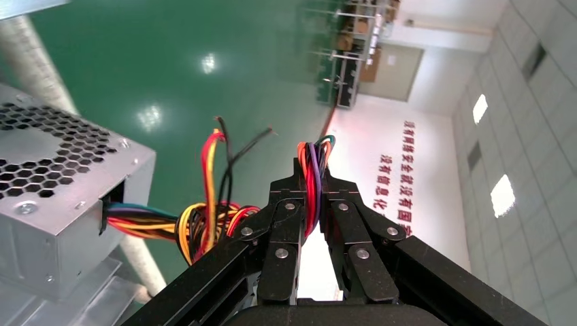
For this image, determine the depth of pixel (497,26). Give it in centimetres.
503.8 centimetres or so.

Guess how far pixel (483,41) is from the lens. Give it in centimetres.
It's roughly 517.1 centimetres from the lens.

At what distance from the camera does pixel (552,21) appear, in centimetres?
372.1 centimetres.

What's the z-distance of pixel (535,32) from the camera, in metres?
Somewhere near 4.011 metres.

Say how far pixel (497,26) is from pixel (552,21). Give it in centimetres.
Best guess: 145.7 centimetres.

